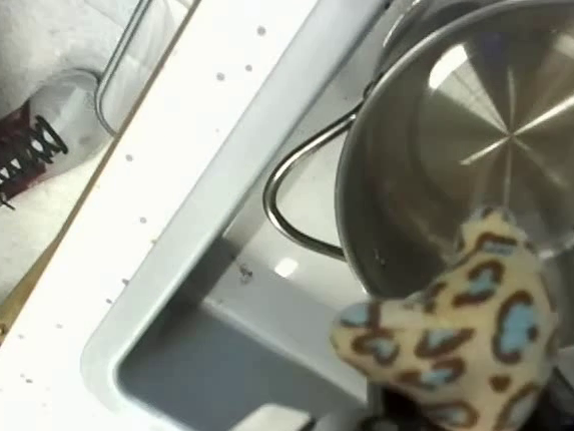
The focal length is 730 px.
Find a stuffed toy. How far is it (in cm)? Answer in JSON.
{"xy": [472, 342], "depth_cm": 13.5}
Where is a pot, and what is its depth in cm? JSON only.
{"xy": [550, 143], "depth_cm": 25.9}
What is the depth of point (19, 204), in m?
0.94
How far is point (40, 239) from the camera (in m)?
0.97
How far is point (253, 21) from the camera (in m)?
0.22
